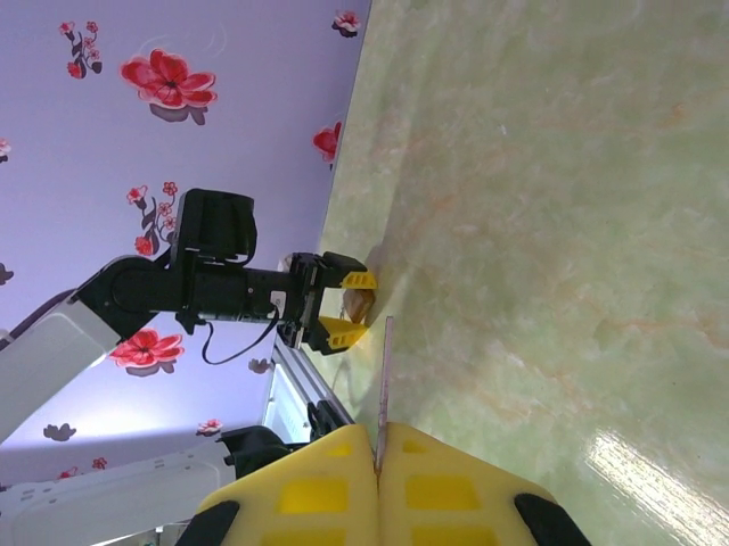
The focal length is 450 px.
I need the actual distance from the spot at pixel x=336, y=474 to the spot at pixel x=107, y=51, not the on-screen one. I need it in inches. 26.0 in
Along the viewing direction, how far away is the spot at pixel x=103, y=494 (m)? 0.395 m
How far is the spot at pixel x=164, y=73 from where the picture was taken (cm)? 59.0 cm
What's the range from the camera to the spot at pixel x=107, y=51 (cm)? 55.5 cm
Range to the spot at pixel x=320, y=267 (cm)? 46.2 cm
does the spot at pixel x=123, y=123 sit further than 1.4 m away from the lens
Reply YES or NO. NO
